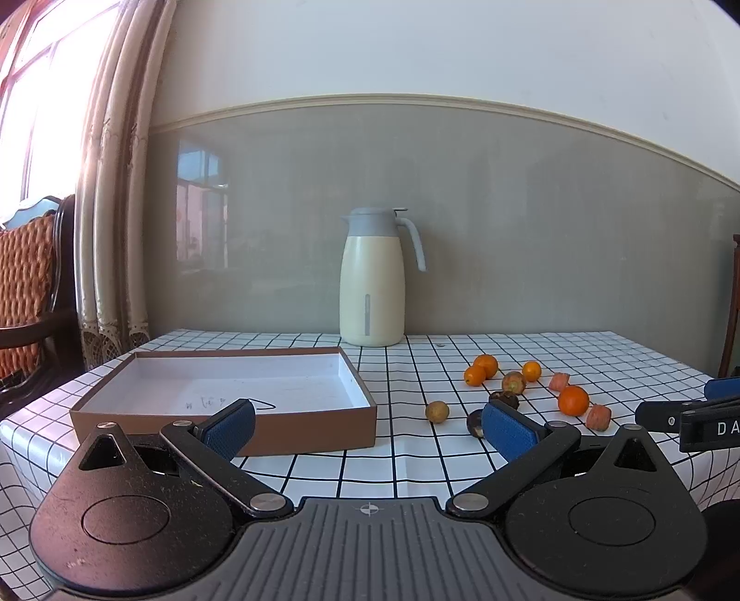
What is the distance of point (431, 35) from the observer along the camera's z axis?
26.49 inches

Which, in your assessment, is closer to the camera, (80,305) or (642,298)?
(80,305)

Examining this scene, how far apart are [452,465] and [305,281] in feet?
1.906

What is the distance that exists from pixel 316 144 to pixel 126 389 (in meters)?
0.648

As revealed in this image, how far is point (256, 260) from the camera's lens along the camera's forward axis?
0.784m

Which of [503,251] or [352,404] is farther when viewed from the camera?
[503,251]

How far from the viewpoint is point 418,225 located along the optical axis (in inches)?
29.95

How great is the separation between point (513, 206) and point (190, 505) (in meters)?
0.844

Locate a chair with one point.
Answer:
[33, 296]

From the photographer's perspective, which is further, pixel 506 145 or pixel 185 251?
pixel 185 251

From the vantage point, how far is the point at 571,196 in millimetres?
732

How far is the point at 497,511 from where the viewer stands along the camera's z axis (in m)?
0.059

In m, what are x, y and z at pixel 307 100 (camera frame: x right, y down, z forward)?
(-0.150, -0.532, 0.710)

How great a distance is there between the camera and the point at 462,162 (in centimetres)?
73.0

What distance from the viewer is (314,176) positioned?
746mm

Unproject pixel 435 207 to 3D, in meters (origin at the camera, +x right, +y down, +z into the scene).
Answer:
(0.151, -0.256, 0.752)

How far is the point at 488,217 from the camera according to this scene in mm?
752

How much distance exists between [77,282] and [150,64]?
613 mm
